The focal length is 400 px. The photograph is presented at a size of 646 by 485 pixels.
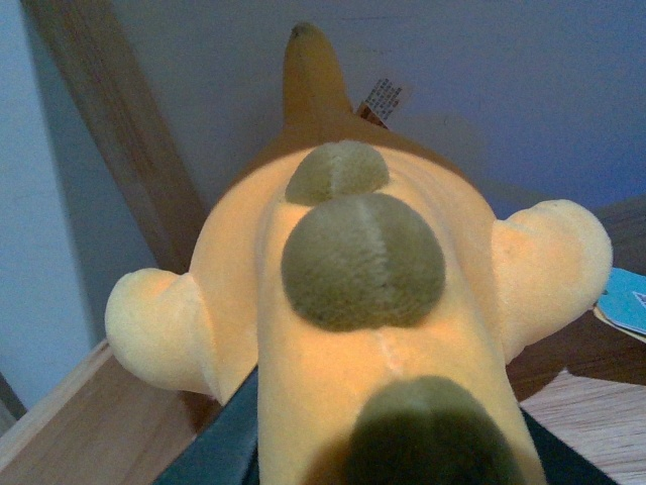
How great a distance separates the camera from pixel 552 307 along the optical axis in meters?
0.116

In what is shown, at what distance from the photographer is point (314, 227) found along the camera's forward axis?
0.200 feet

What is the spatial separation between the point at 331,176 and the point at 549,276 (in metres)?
0.080

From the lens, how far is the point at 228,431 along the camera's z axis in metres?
0.062

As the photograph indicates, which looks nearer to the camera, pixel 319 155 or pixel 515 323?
pixel 319 155

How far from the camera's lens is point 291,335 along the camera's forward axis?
0.203 ft

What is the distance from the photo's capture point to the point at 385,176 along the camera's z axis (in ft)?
0.261

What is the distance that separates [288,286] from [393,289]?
0.054 feet

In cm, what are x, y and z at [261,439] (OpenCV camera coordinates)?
(-1.0, 3.0, 6.2)

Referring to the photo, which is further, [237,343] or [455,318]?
[237,343]

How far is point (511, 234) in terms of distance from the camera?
120 millimetres

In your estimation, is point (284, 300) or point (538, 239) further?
point (538, 239)

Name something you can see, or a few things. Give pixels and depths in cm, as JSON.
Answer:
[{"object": "plush", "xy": [363, 262], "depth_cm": 5.8}]

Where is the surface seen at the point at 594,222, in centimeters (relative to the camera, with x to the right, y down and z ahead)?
(8.7, -0.8, 12.8)

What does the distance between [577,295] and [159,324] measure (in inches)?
4.88

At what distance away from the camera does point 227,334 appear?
0.110 metres

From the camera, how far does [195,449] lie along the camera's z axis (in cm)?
6.0

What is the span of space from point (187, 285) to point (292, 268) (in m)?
0.071
